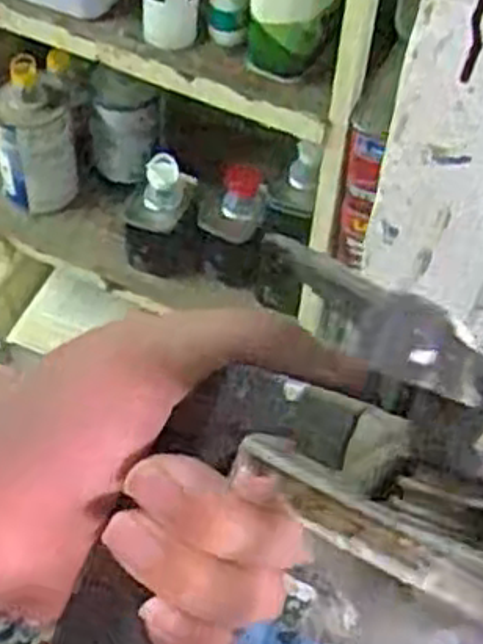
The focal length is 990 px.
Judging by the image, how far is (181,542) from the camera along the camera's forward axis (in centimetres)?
26.6

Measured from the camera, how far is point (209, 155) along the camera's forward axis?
3.848 feet

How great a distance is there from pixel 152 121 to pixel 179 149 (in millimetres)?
44

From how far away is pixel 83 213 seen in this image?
124.5 centimetres

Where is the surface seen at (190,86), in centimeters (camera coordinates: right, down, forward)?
(-4.8, -21.0, 91.8)

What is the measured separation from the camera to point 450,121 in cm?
40.4

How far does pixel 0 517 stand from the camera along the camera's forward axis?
0.934 ft

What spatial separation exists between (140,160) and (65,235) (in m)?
0.138

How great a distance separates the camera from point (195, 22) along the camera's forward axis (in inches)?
35.50

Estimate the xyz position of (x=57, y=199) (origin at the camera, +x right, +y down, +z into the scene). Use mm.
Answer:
(-231, -151, 1235)

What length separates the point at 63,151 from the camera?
1189mm

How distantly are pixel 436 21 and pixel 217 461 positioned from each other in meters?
0.195

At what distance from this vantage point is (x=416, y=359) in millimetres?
167

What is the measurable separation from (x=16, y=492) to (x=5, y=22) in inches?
29.85

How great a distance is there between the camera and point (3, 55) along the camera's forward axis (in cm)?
114.3

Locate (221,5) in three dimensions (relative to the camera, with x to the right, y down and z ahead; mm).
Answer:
(-20, -268, 881)
